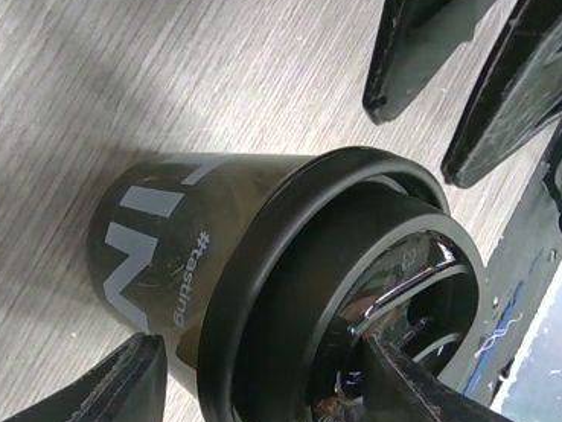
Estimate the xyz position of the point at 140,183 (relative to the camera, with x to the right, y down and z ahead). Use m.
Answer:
(-0.043, -0.008, 0.186)

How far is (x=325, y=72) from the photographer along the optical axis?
0.877 feet

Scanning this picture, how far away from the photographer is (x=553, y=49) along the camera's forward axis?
5.13 inches

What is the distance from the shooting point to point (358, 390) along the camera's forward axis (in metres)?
0.142

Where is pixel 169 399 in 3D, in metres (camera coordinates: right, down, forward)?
(-0.047, 0.079, 0.243)

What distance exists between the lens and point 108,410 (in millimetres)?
94

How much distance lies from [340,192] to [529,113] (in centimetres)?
5.2

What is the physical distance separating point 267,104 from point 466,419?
180 mm

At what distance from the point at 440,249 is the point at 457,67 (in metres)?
0.215

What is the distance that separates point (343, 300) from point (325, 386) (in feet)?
0.069

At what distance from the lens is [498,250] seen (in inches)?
16.39

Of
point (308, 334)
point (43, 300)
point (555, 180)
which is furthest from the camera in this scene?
point (555, 180)

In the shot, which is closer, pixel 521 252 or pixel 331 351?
pixel 331 351

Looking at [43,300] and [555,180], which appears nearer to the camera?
[43,300]

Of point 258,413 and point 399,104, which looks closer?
point 258,413

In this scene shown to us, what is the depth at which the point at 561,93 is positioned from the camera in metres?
0.151

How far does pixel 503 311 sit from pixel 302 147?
0.257 metres

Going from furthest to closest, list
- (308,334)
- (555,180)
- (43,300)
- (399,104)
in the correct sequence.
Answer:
(555,180) → (43,300) → (399,104) → (308,334)

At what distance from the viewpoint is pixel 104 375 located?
0.109 metres

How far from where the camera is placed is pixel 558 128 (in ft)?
1.441

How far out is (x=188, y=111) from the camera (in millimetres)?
223

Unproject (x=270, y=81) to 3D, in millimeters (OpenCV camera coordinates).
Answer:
(-4, -51, 246)

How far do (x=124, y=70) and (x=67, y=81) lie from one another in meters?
0.020
